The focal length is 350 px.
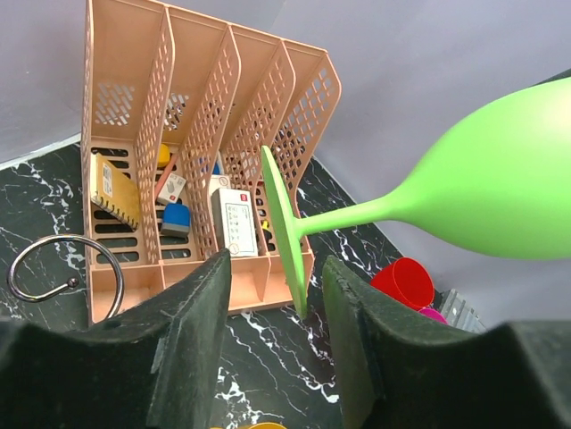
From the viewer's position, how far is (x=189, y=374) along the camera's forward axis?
0.284ft

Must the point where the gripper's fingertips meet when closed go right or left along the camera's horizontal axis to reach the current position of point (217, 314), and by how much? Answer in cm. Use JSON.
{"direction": "left", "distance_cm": 2.0}

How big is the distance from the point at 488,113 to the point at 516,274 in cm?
74.6

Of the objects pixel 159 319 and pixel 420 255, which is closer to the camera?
pixel 159 319

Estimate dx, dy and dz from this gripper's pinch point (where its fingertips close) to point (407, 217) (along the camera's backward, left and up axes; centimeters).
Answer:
(-0.3, -5.8, 1.9)

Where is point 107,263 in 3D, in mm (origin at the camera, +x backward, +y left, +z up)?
(-503, 248, -67)

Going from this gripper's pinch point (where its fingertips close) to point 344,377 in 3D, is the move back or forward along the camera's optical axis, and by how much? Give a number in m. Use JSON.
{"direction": "back", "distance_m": 0.049}

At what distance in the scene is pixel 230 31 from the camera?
443 millimetres

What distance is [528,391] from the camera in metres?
0.031

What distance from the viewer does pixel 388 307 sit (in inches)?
3.42

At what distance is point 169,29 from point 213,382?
1.325 ft

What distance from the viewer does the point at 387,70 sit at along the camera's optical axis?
69.7 cm

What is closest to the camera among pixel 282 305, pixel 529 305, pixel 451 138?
pixel 451 138

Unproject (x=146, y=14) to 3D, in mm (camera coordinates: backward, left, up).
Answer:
(-411, 157, 240)

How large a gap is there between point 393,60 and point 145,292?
616 mm

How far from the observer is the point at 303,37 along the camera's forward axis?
76.6 centimetres

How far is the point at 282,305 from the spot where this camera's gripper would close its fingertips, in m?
0.465

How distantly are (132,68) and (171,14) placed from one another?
0.097 meters

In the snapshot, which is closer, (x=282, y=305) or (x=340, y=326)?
(x=340, y=326)

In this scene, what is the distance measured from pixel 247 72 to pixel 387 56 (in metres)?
0.321

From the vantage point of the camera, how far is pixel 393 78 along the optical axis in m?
0.698

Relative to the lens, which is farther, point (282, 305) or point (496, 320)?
point (496, 320)

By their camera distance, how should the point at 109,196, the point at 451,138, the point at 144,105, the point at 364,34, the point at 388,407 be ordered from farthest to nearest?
1. the point at 364,34
2. the point at 144,105
3. the point at 109,196
4. the point at 451,138
5. the point at 388,407

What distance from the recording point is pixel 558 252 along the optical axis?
14.6cm

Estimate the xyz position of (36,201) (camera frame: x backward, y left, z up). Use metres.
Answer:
(-0.500, 0.351, 0.022)

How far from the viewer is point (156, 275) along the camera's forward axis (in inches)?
18.24

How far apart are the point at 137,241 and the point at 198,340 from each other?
48.1cm
